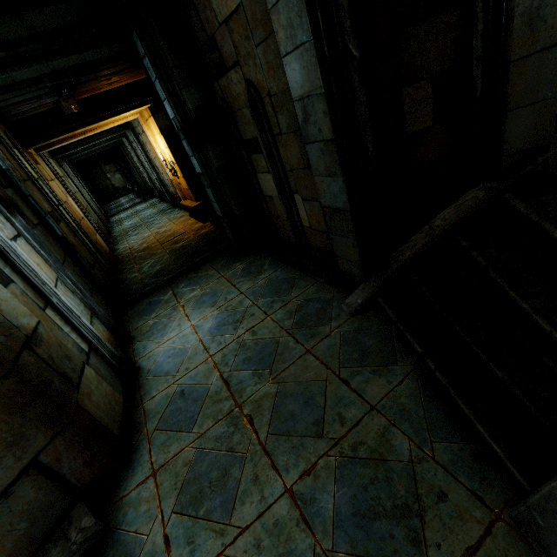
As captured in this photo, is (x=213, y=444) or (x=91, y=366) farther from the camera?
(x=91, y=366)

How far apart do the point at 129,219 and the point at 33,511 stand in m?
14.7

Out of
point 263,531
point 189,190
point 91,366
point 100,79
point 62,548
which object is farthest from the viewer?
point 189,190

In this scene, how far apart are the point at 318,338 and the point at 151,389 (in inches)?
86.1

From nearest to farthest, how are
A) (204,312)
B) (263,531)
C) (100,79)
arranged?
1. (263,531)
2. (204,312)
3. (100,79)

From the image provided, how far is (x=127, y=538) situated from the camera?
2.21 m

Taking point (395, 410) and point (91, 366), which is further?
point (91, 366)

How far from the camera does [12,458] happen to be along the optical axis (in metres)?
2.02

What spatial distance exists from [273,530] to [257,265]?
3901 millimetres

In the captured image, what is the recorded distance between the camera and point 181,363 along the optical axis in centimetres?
372

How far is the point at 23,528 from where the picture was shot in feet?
6.79

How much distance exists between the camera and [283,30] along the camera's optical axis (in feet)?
7.73

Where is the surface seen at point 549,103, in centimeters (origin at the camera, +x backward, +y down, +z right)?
(-221, -139, 215)

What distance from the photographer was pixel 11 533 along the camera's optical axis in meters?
2.01

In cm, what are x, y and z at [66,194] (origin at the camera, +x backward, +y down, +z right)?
(-838, -253, -637)

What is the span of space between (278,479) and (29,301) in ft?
9.01

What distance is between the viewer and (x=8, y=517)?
1998mm

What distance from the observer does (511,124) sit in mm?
2338

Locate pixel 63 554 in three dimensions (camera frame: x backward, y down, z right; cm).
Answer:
(-205, 204, -158)

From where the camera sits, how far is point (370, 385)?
2.56 m

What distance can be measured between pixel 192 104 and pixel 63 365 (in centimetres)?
396

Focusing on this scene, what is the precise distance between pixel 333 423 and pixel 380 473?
50cm
